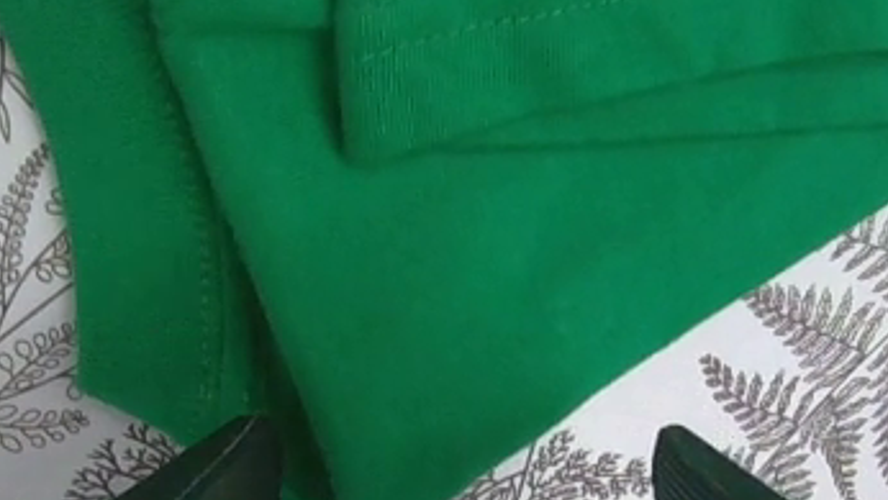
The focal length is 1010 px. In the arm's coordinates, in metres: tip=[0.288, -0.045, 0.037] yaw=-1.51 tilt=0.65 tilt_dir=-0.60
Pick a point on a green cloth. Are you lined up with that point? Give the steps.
Green cloth: pixel (463, 37)
Spot straight below the gripper: (438, 423)
Gap right in the image: about 0.003 m
Gap up in the image: about 0.057 m
Image right, in the arm's axes = (cos(yaw), sin(yaw)) = (cos(-1.51), sin(-1.51)) = (0.061, -0.998)
Image up, in the arm's axes = (-sin(yaw), cos(yaw)) = (0.998, 0.061)
Move = gap right * image right + gap up * image up = 0.003 * (0.061, -0.998) + 0.057 * (0.998, 0.061) = (0.057, 0.000) m
Target = tip + move = (0.288, -0.045) + (0.057, 0.000) = (0.345, -0.045) m
Distance to move = sqrt(0.057^2 + 0.000^2) = 0.057 m
Lined up (within 0.02 m)? 0.057 >= 0.02, so no
